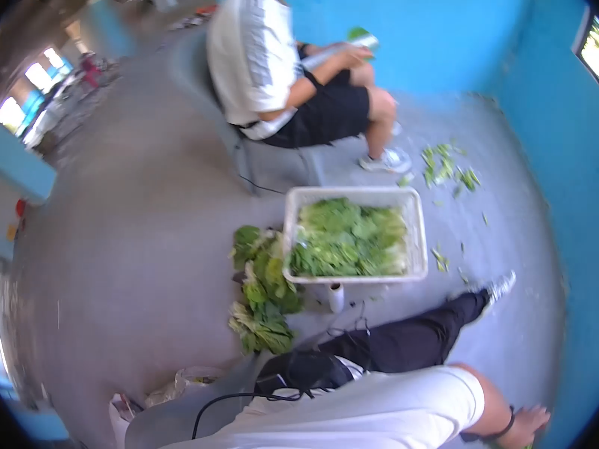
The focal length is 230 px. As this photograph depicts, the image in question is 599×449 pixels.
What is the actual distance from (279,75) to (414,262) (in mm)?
832

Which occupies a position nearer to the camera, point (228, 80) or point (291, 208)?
point (228, 80)

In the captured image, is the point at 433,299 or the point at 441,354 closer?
the point at 441,354

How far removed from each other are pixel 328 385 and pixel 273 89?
664 mm

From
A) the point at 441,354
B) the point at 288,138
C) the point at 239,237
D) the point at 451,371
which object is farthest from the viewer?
the point at 239,237

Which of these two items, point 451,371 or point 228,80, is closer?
point 451,371

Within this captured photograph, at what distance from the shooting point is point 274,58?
47.3cm

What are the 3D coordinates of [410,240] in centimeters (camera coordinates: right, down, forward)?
(48.1, 7.2, 92.5)

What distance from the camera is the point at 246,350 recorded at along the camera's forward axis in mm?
947

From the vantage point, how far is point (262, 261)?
929 millimetres

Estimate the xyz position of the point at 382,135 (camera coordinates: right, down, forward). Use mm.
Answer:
(341, -364, 861)

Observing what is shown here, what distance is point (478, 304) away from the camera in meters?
0.705

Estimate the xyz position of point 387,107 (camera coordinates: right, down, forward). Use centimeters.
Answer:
(30.8, -41.0, 69.4)

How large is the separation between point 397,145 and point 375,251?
67.5 centimetres

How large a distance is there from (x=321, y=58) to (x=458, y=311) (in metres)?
1.012

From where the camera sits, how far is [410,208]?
34.71 inches

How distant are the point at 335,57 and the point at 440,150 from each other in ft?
3.366

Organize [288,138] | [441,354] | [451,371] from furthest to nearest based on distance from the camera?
1. [288,138]
2. [441,354]
3. [451,371]

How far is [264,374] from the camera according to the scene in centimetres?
38.6

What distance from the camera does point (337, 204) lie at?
923 millimetres

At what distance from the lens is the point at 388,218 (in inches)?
36.93

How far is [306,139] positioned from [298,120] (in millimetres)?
92

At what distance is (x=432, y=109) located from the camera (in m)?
1.395
